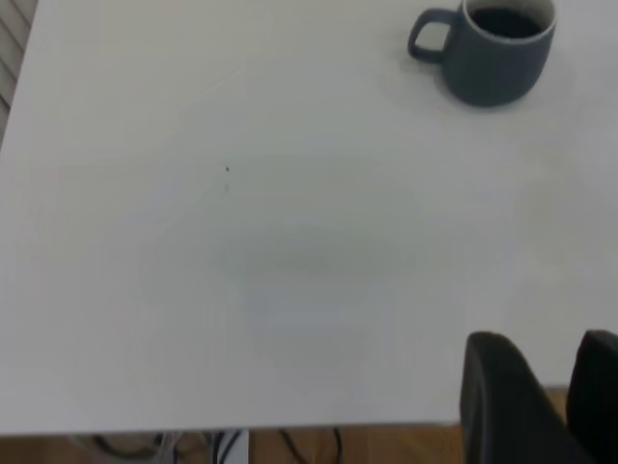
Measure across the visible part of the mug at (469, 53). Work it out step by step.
Actual span ≈ 12.7 cm
Endpoints: (409, 53), (547, 53)
Span in the image = 547 - 409 = 138 px
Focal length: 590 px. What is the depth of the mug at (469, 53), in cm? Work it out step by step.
Distance = focal length · actual span / span in the image = 590 · 12.7 / 138 = 54.3 cm
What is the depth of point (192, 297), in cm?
50.6
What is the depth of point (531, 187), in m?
0.546
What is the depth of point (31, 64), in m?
0.623
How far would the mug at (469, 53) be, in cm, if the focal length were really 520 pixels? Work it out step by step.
Distance = focal length · actual span / span in the image = 520 · 12.7 / 138 = 47.9 cm
